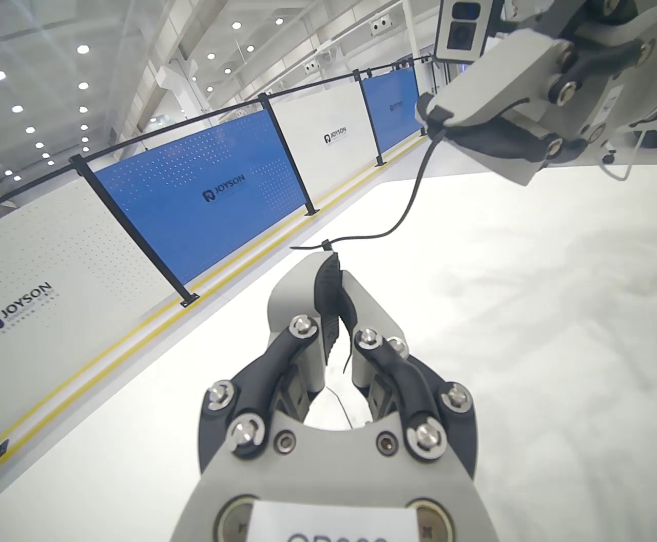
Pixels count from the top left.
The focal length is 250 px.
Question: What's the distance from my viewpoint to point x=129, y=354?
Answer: Close to 159.9 centimeters.

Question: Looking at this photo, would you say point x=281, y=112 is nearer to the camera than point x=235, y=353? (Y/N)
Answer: N.

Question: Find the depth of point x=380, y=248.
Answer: Somewhere near 42.0 centimeters.

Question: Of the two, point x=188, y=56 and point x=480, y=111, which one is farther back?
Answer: The more distant is point x=188, y=56.

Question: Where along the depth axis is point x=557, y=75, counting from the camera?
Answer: Point x=557, y=75 sits about 8.1 centimeters away.

